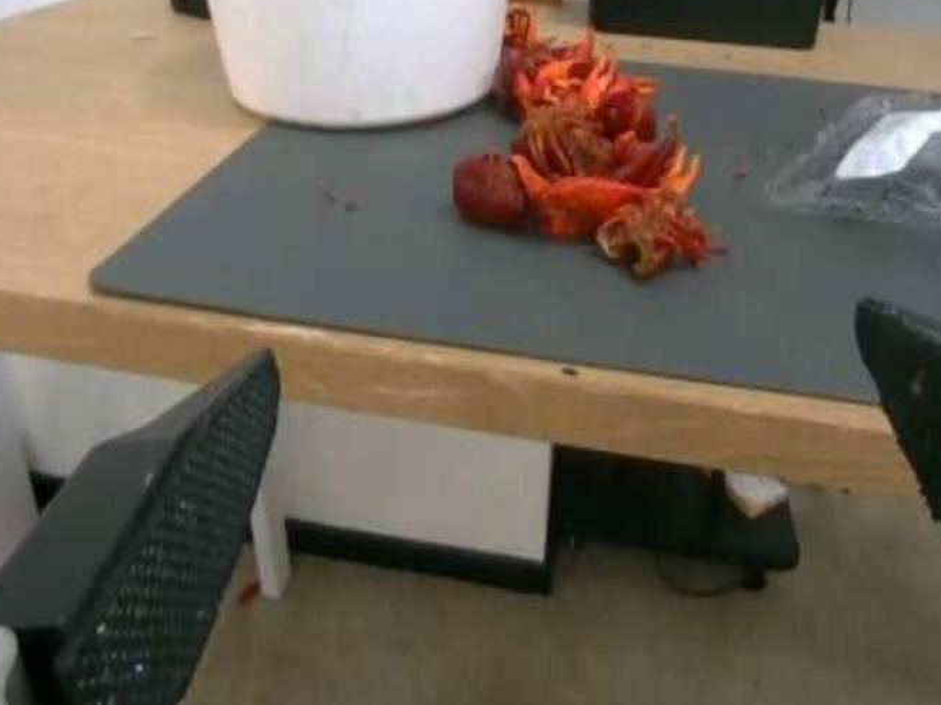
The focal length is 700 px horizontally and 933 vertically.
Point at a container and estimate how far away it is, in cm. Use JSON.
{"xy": [356, 3], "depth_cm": 38.6}
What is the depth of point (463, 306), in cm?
27.8
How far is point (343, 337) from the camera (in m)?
0.261
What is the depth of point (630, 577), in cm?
121.4
